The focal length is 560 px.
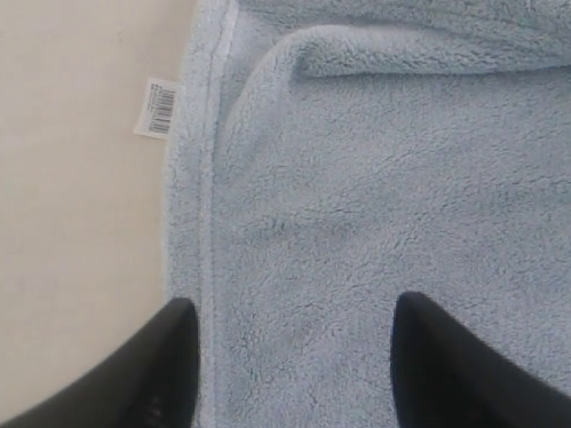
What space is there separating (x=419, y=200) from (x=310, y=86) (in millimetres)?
76

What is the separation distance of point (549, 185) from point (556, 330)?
0.056m

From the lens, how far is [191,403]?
0.373ft

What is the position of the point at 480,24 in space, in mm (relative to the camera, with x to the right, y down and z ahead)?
(84, -82, 243)

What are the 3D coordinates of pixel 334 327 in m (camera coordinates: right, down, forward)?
(0.020, 0.046, 0.230)

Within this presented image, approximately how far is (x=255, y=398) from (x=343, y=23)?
175 mm

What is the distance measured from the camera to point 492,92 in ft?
0.787

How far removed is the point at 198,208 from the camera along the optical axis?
262 millimetres

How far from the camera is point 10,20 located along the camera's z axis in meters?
0.333

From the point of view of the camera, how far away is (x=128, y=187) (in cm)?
27.8

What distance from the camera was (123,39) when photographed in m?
0.306

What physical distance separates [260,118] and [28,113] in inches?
5.27

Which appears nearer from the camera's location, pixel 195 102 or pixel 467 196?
pixel 467 196

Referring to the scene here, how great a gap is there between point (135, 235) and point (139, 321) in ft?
0.133

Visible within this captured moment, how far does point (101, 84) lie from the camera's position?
30.1 cm

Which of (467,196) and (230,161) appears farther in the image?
(230,161)

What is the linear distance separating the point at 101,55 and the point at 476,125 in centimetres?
19.9

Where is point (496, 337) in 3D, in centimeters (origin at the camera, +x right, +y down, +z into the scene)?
(7.9, 4.6, 21.2)

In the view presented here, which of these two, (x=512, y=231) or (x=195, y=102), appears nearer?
(x=512, y=231)

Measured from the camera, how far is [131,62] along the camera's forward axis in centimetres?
30.0

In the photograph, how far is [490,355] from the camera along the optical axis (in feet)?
0.293
